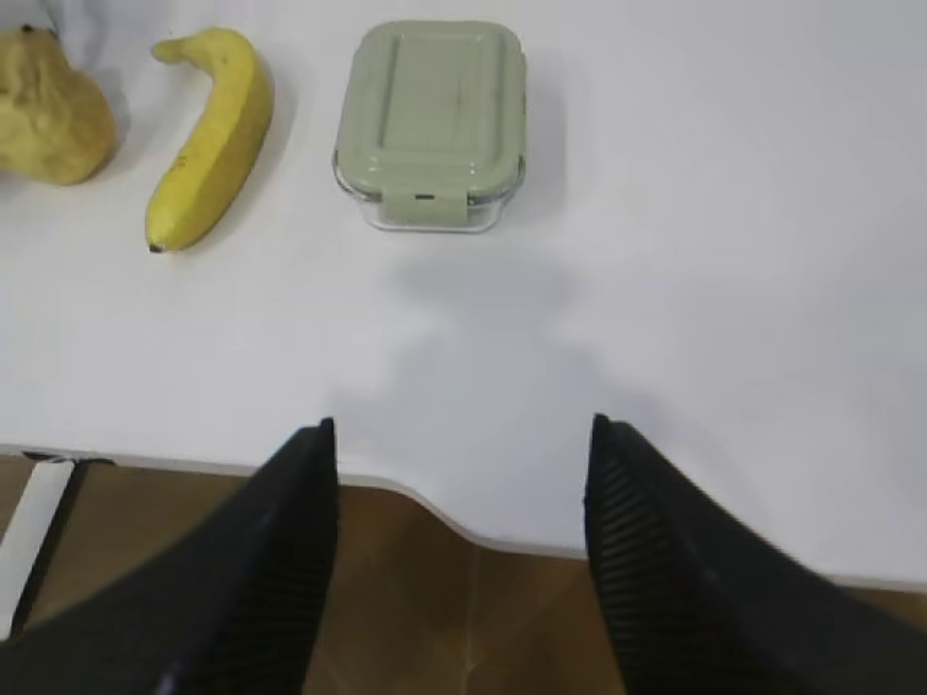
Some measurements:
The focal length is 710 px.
does the pear at 49,118 fall within 24 cm of gripper tips
No.

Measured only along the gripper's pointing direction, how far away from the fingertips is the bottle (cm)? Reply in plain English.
No bottle in view, so I can't say.

